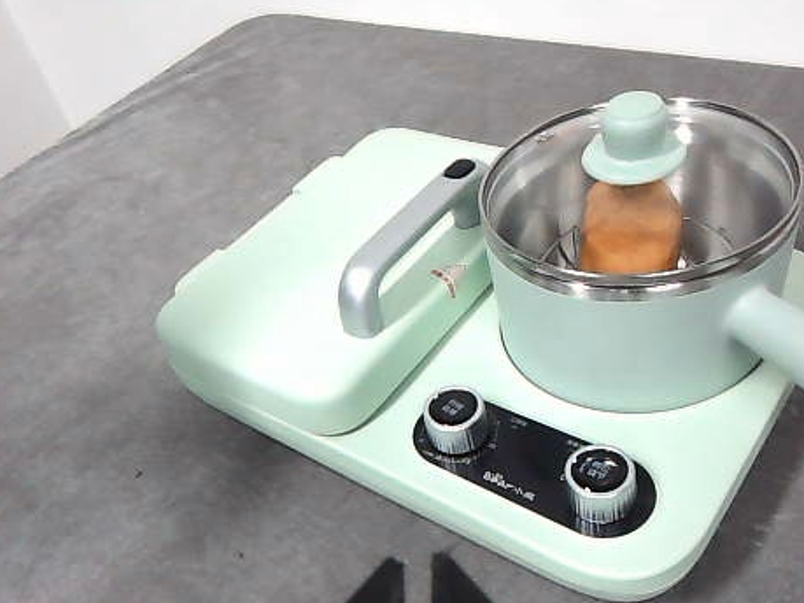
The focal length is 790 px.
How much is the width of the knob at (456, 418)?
Roughly 3.3 cm
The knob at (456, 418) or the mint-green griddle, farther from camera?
The mint-green griddle
